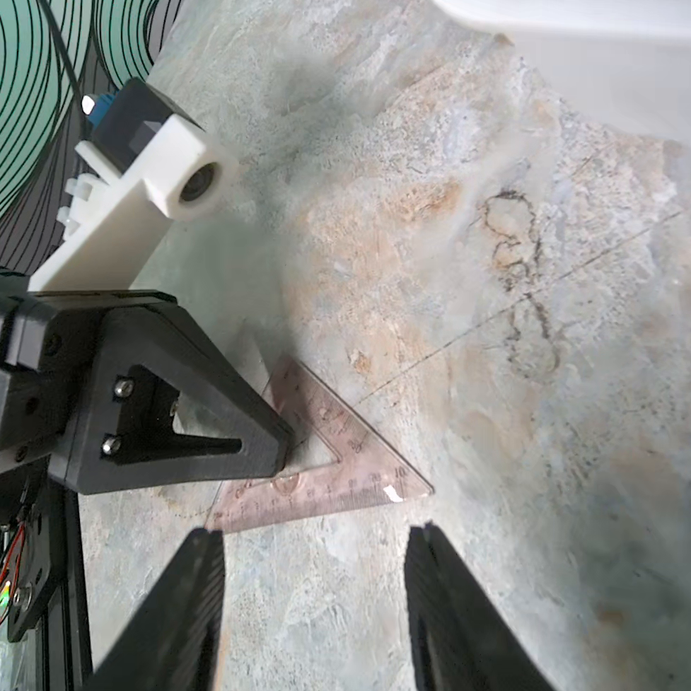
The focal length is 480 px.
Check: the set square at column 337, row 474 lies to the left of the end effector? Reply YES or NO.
NO
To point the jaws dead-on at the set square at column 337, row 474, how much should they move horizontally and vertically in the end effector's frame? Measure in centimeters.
right 1.0 cm, then down 3.9 cm
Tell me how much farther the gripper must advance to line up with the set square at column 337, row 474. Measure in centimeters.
5.4 cm
